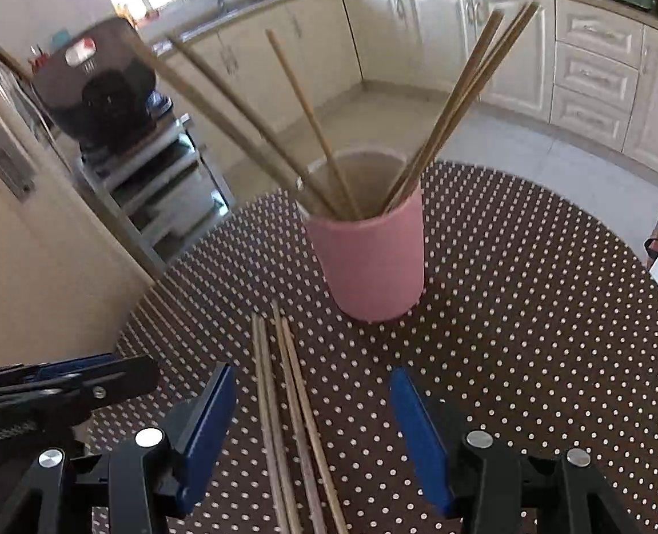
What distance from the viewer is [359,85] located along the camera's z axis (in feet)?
6.74

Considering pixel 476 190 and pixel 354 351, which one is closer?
pixel 354 351

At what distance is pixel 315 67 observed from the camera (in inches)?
69.35

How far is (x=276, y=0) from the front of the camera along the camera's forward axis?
4.524 feet

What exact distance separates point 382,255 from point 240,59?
5.294ft

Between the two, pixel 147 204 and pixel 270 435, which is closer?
pixel 270 435

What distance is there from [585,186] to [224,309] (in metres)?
1.50

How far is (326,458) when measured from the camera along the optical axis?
21.3 cm

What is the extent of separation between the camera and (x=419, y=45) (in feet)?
5.24

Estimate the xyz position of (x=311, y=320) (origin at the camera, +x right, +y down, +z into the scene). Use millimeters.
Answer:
(-14, 44, 288)

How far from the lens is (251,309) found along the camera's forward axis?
308mm

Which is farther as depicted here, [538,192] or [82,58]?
[82,58]

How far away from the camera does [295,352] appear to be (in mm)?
269

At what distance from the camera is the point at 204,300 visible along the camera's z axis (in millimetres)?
328

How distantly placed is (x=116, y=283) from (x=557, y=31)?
1743 millimetres

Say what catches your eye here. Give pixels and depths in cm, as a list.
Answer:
- metal shelf cart (148, 179): 80.3 cm
- table (571, 345): 21.8 cm

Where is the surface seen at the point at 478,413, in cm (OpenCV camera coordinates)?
(10.2, 9.7, 20.9)

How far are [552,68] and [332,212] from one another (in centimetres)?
162.9
